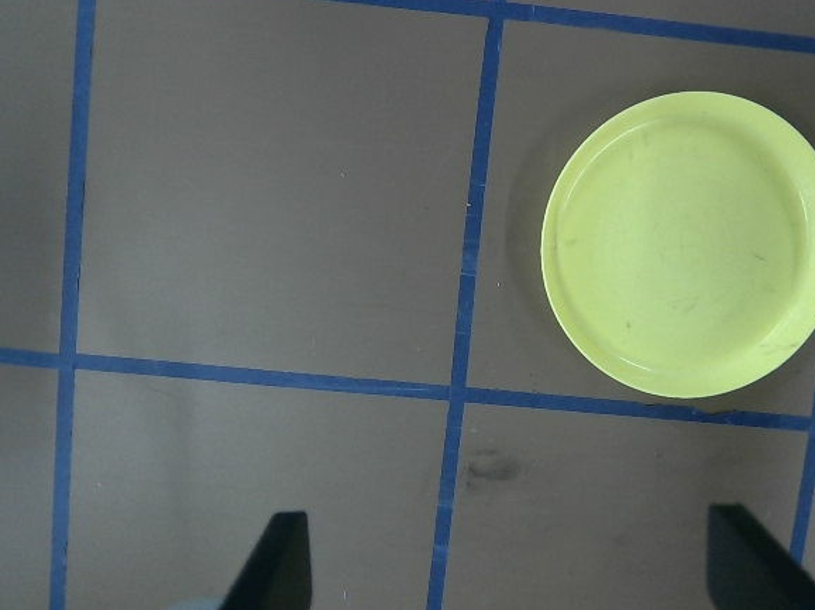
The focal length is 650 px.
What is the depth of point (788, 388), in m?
0.420
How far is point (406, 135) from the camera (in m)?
0.395
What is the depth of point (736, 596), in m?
0.130
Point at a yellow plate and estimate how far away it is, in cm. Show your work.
Location: (694, 244)
Edges: (691, 92), (691, 397)
Size in the image = 397 - 92 = 305 px
Physical size ≈ 18.5 cm
Distance = focal length × physical size / size in the image = 650 × 18.5 / 305 = 39.4 cm
